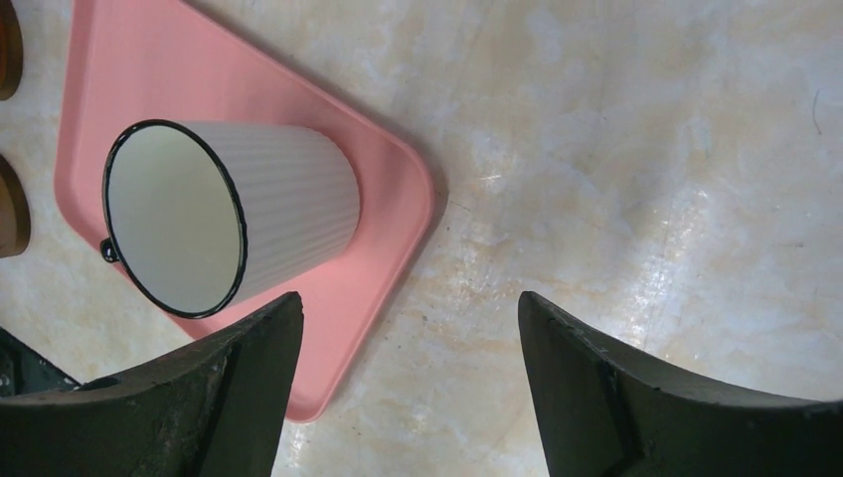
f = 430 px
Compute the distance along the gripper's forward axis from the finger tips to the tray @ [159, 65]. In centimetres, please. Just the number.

21

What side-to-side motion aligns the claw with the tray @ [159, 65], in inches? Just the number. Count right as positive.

-7

